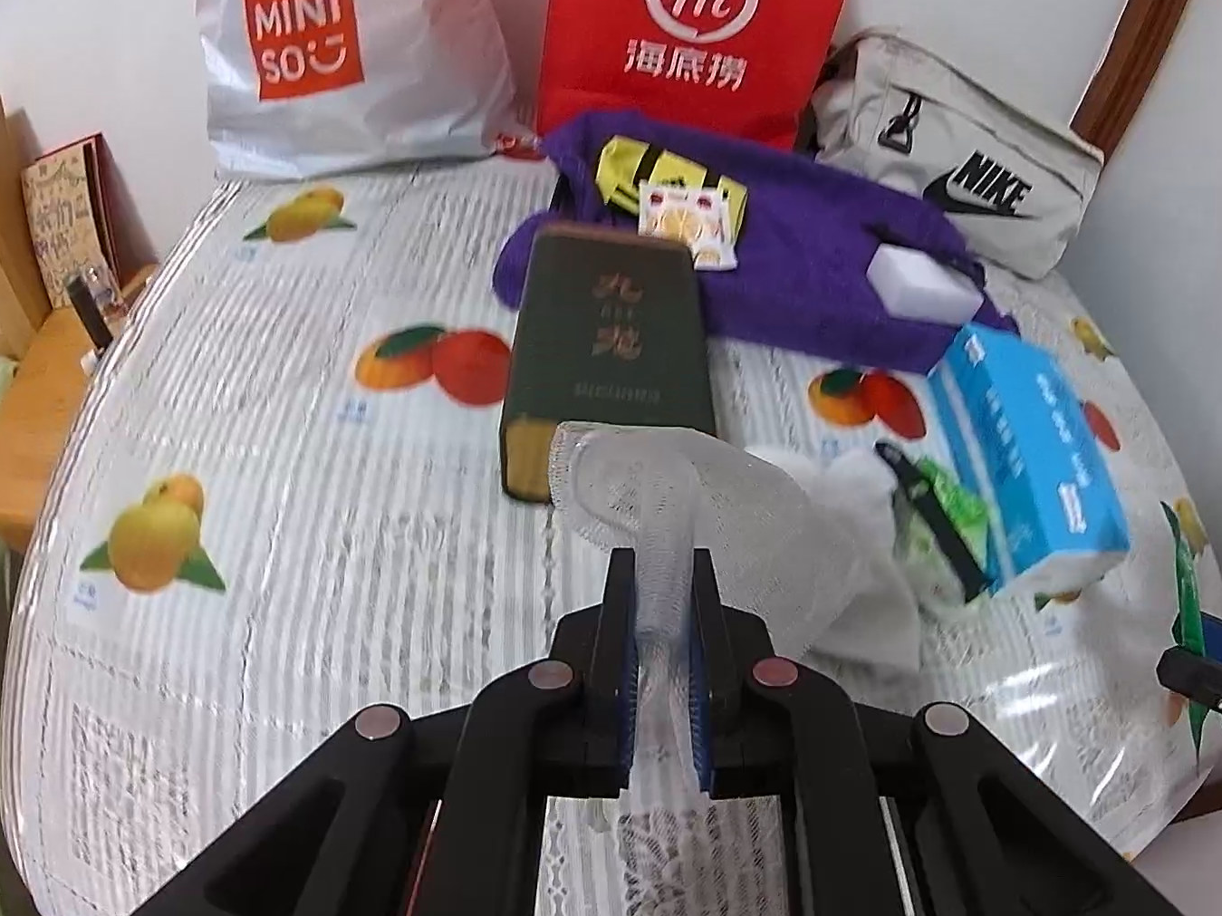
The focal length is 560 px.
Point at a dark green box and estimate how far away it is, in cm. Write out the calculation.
Position in the image: (608, 348)
Opposite edges: (511, 356), (711, 388)
Size in pixels = sqrt((711 - 511)^2 + (388 - 356)^2) = 203 px
Real size: about 7.7 cm
Depth = focal length * real size / size in pixels = 560 * 7.7 / 203 = 21.2 cm
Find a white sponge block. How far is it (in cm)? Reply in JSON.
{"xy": [925, 284], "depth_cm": 35.5}
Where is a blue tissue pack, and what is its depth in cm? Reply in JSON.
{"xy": [1024, 448], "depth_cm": 24.6}
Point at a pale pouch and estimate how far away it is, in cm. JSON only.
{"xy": [966, 176], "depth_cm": 42.9}
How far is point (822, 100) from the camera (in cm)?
44.8
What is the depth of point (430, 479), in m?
0.23
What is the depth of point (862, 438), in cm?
30.0
